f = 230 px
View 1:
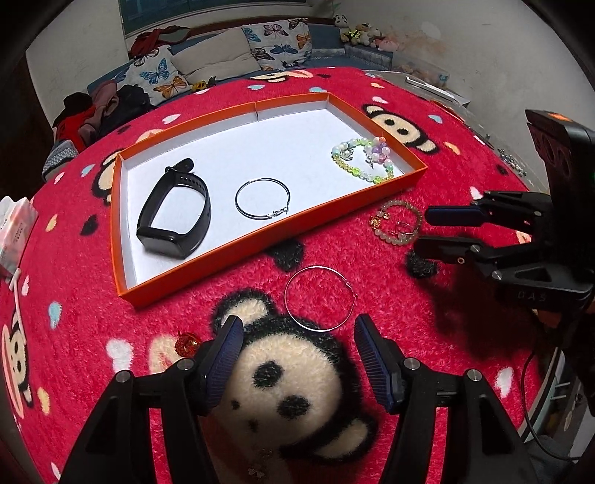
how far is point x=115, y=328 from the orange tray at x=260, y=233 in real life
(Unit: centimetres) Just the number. 14.5
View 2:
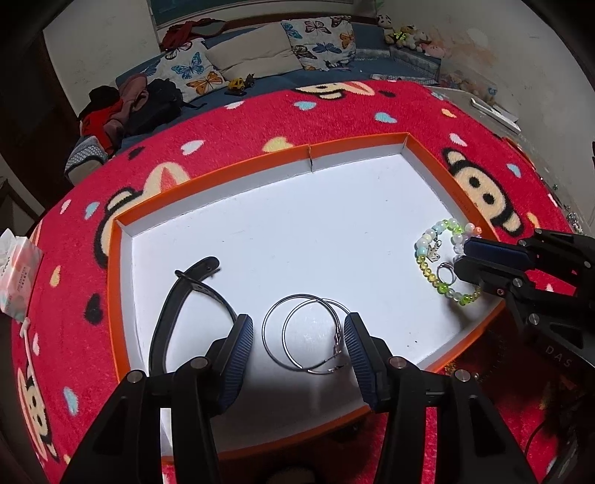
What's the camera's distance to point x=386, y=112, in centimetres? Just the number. 26.5
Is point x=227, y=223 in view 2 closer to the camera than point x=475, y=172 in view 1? Yes
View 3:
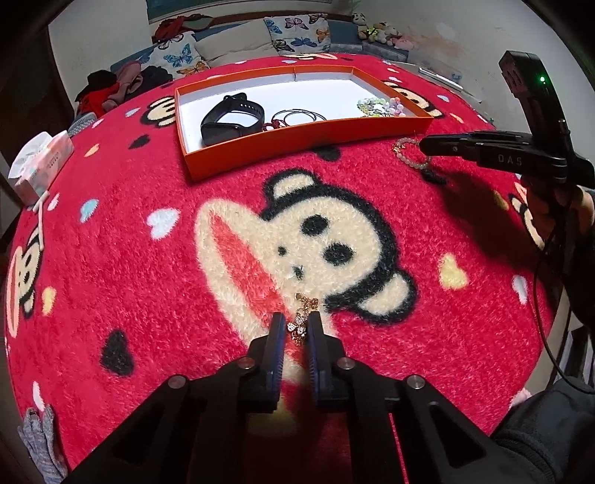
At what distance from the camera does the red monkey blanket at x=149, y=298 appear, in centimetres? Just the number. 13.0
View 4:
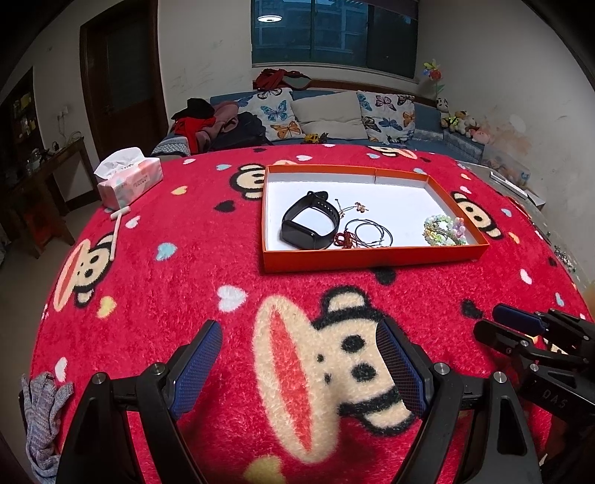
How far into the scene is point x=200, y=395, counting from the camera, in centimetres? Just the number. 14.4
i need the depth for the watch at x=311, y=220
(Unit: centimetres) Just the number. 29.1
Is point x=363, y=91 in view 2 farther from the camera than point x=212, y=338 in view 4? Yes
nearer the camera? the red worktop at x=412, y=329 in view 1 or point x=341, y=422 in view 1 point x=341, y=422 in view 1
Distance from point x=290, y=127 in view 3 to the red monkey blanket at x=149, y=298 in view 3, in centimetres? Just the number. 17.1
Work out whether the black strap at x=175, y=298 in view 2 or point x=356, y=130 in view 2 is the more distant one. point x=356, y=130 in view 2
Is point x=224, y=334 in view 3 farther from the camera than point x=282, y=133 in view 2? No
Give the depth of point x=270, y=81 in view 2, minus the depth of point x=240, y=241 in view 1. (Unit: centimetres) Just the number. 93.9
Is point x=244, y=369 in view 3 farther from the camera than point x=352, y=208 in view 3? No
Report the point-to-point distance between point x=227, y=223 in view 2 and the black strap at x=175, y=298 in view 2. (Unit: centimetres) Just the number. 7.5
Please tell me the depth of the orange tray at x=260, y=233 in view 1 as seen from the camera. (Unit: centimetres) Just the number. 15.0
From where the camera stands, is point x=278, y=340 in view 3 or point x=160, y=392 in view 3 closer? point x=160, y=392 in view 3
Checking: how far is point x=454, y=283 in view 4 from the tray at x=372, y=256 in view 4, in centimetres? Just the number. 11.9
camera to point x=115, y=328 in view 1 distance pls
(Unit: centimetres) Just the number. 13.6
